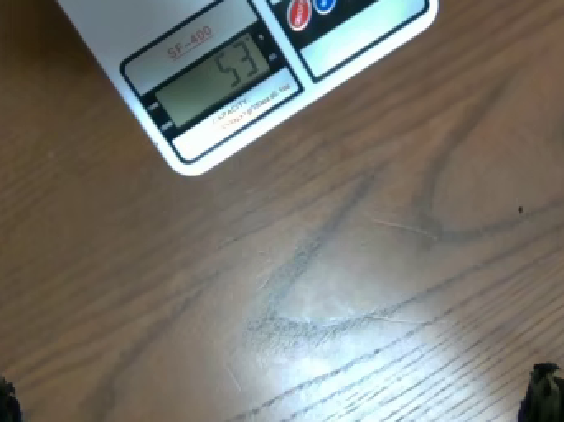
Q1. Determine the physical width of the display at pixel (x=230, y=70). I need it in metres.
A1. 0.02 metres

